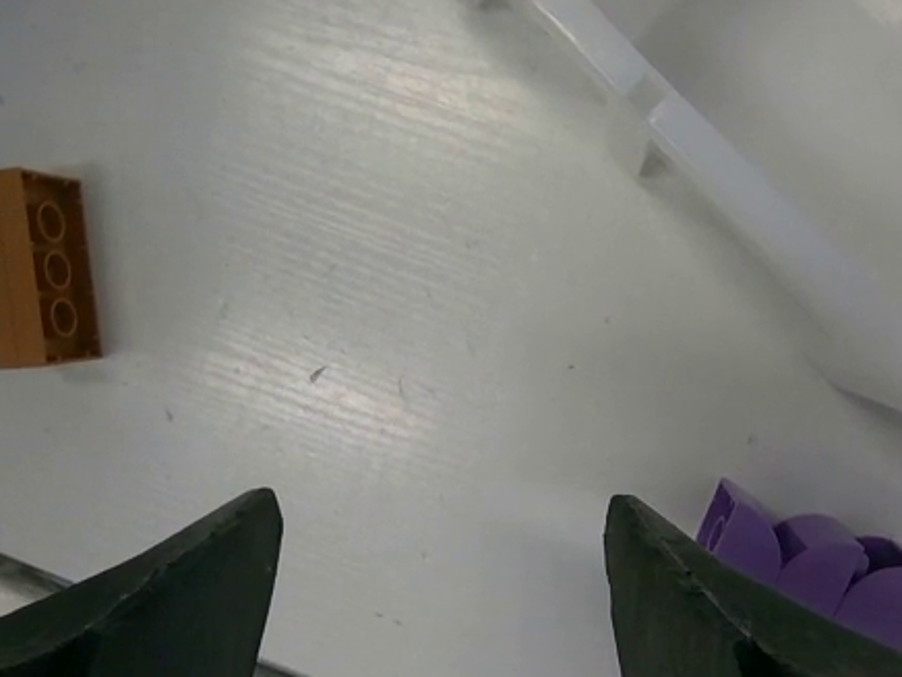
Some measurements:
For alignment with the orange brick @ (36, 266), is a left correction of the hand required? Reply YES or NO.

YES

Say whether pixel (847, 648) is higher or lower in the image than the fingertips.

lower

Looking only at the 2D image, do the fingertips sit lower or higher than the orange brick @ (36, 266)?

lower

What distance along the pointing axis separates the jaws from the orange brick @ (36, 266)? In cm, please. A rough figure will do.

13 cm

